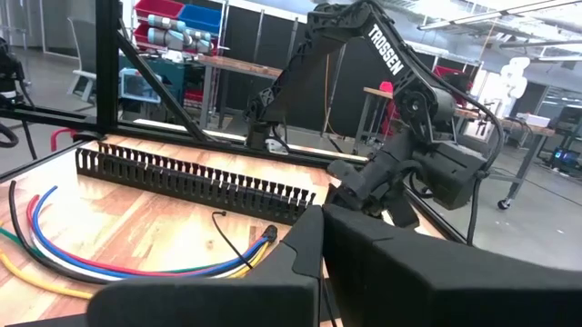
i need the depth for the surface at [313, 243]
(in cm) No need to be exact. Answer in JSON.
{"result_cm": 7}
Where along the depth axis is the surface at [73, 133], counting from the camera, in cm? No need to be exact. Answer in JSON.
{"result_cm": 68}
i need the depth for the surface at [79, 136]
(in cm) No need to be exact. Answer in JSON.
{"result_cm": 64}
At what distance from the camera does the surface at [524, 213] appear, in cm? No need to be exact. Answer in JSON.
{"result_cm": 335}
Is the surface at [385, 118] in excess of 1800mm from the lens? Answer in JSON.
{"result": true}
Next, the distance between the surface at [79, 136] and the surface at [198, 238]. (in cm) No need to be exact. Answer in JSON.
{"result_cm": 45}
